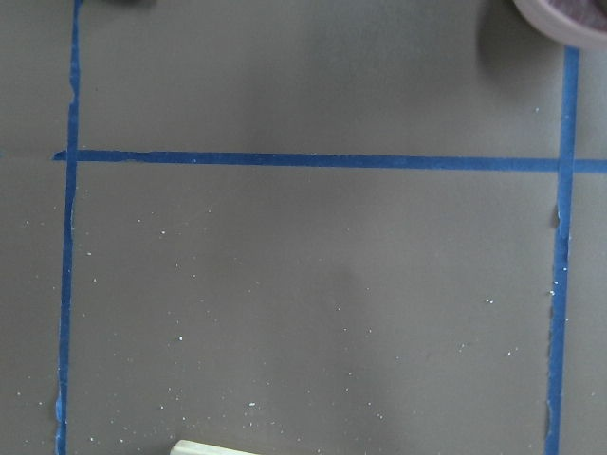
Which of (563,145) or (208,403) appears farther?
(208,403)

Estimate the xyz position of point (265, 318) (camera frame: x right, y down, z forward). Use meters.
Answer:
(-0.032, 0.075, 0.359)

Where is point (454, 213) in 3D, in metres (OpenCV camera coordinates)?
(0.115, -0.009, 0.336)

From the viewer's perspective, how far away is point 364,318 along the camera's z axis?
1.139 feet

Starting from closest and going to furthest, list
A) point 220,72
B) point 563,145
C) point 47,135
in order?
point 563,145 → point 220,72 → point 47,135

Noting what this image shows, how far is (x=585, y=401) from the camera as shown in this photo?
1.060 feet

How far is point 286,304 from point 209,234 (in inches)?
3.42

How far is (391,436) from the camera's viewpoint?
345 mm

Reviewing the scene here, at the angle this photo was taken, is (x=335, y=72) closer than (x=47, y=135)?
Yes

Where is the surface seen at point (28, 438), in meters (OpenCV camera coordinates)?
(-0.248, 0.192, 0.393)

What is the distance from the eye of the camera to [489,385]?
1.094 feet

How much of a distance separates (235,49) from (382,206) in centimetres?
17.5

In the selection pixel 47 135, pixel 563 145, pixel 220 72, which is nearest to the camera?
pixel 563 145

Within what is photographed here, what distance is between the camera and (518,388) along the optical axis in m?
0.33

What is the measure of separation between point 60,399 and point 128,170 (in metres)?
0.21

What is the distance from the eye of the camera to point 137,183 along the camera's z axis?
374 mm

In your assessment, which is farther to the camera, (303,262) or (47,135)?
(47,135)

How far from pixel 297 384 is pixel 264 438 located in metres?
0.05

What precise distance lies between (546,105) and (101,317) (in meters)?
0.40

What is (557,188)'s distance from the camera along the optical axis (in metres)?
0.32

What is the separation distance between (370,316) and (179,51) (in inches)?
10.57

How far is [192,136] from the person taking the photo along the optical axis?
36.6cm

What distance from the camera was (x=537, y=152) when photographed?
1.069ft
